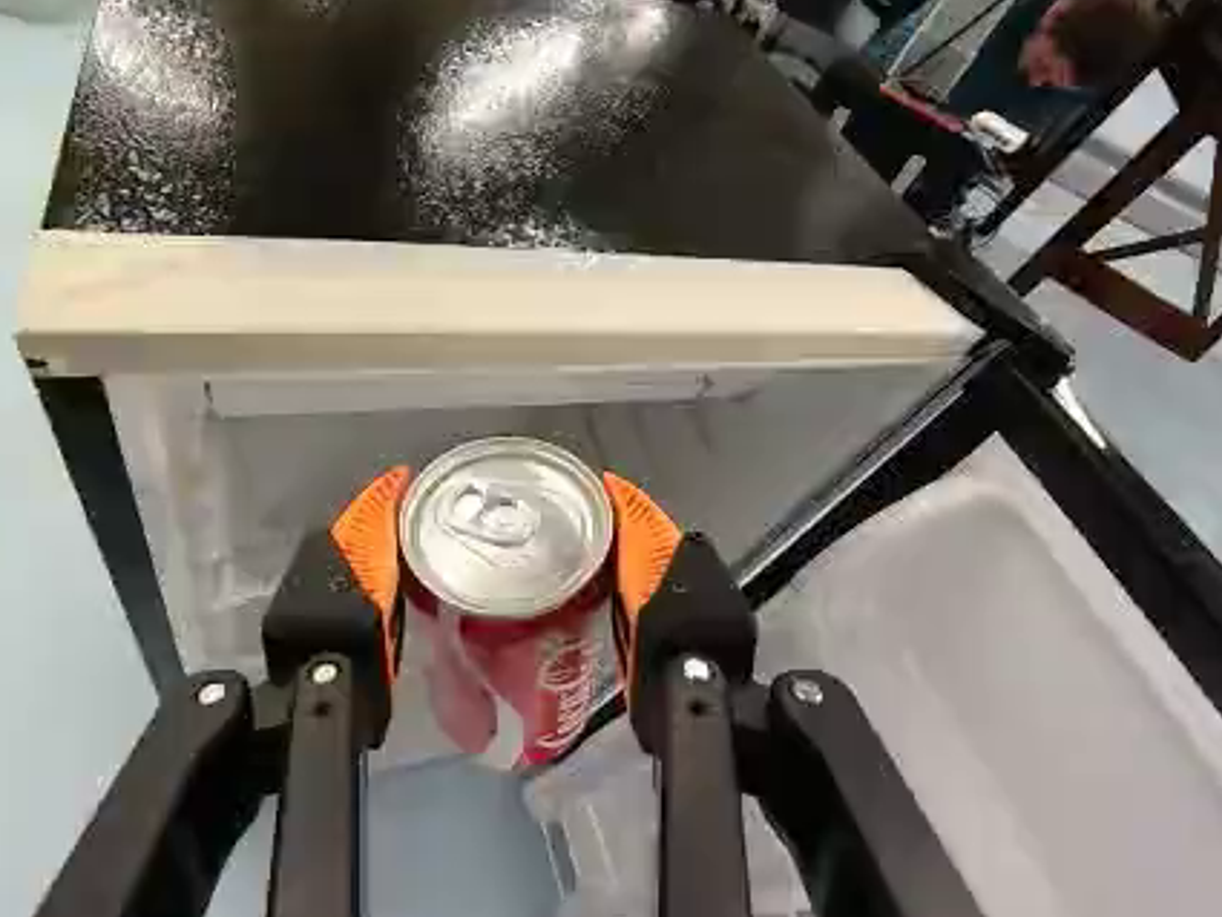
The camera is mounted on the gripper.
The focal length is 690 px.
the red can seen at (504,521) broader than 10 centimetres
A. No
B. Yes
A. No

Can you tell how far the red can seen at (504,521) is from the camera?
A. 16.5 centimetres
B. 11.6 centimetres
A. 16.5 centimetres

